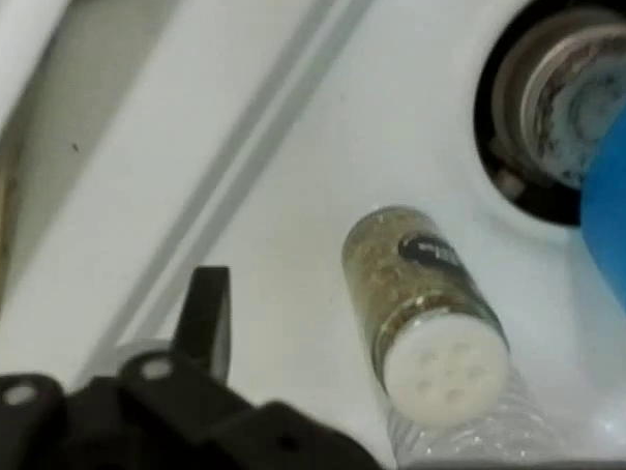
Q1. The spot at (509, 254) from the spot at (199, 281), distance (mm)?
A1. 204 millimetres

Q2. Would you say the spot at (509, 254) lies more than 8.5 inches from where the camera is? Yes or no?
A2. yes

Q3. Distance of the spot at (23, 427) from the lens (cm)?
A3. 10 centimetres

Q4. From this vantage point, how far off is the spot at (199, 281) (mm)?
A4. 146 millimetres

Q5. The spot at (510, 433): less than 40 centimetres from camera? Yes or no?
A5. yes

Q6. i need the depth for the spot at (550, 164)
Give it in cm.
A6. 29 centimetres

